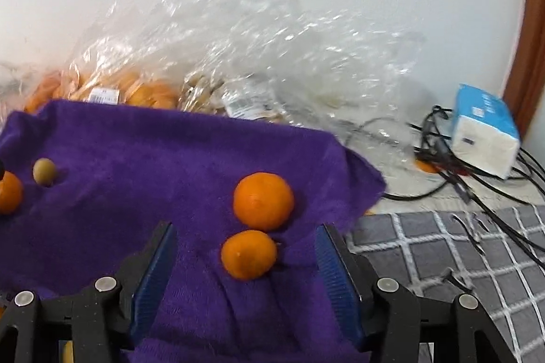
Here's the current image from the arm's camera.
Once the photo is flipped top to bottom, which side of the frame holds the grey checked cloth at x=411, y=248, left or right? Return JSON. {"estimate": "right"}
In the camera image, which way should you not move to go from the yellow-green fruit at x=45, y=169 toward the smaller orange at x=249, y=252, right or left? Return JSON. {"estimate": "left"}
Exchanging the yellow-green fruit at x=45, y=169 with the smaller orange at x=249, y=252, does the smaller orange at x=249, y=252 travel toward the image's right or left side? Return JSON. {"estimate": "left"}
